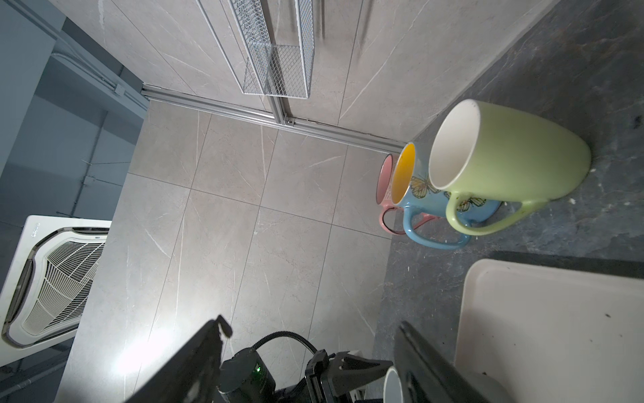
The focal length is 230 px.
Input: Would a small pan to the left move the light green mug at (501,154) closer to the edge of the picture?
[a] yes
[b] no
Output: a
Input: If the camera were focused on the light green mug at (501,154), would switching to the blue mug at (417,196) mean focusing nearer?
[a] yes
[b] no
Output: b
Input: After the wrist spins the camera half a turn around its viewing axis, where would the blue mug at (417,196) be relative to the handle at (531,206): left or right?
[a] left
[b] right
Output: b
